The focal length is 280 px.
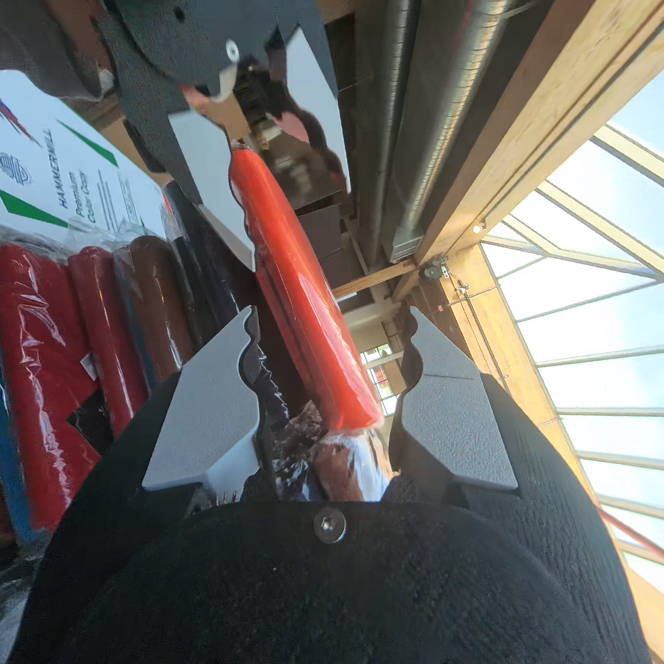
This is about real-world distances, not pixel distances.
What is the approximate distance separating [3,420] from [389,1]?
11.576 ft

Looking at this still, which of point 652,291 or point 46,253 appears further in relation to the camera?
point 652,291

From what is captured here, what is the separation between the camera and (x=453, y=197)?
301.7 cm

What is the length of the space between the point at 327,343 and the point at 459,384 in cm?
14.8

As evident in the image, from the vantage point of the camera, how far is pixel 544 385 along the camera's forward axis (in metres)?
4.769

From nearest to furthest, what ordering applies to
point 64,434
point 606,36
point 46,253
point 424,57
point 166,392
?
point 166,392 → point 64,434 → point 46,253 → point 606,36 → point 424,57

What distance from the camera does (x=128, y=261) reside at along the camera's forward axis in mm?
305

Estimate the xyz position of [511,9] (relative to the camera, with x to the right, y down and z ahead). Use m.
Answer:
(0.990, -1.781, 1.538)

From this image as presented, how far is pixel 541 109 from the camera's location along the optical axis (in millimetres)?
1889

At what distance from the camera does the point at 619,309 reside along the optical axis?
3779 millimetres

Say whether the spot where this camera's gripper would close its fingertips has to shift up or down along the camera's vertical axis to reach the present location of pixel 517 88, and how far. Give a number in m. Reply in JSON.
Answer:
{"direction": "up", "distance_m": 1.557}

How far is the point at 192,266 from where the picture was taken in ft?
0.975

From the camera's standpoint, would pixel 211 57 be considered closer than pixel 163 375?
Yes

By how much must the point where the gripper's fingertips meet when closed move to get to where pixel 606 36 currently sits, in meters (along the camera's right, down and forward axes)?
(1.463, -1.558, 1.330)

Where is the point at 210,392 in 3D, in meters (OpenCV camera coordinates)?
(-0.036, 0.018, 0.084)

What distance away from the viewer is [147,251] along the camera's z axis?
293 mm

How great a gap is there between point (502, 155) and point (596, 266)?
275.7 cm

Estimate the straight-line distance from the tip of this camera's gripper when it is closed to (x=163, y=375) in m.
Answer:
0.220

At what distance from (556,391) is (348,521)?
20.408 ft

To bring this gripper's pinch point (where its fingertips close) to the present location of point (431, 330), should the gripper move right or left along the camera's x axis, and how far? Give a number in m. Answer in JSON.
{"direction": "right", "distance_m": 0.040}

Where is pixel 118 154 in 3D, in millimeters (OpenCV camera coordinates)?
(-397, -331, 518)

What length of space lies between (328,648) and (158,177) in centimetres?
232.8

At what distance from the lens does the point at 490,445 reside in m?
0.068

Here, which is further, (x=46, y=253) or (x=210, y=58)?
(x=46, y=253)

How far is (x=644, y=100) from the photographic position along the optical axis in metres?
2.357

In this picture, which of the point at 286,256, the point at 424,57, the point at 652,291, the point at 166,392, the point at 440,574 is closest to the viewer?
the point at 440,574

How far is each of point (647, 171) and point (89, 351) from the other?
4222 mm
